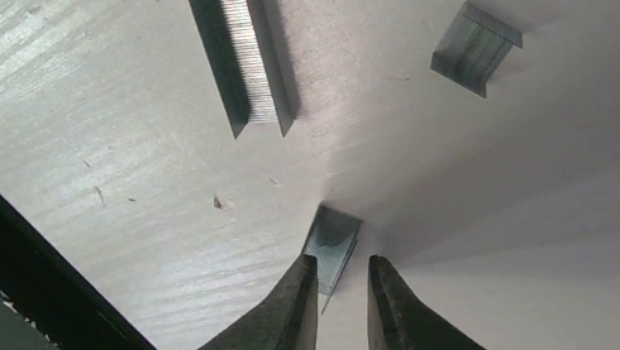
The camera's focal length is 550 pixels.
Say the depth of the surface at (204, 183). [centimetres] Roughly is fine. 15 cm
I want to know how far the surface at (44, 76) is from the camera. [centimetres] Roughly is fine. 14 cm
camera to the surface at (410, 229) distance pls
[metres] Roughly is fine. 0.14 m
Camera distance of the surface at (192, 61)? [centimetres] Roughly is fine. 13 cm
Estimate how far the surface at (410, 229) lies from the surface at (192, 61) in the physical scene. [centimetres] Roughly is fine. 7 cm
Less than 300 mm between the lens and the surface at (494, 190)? Yes
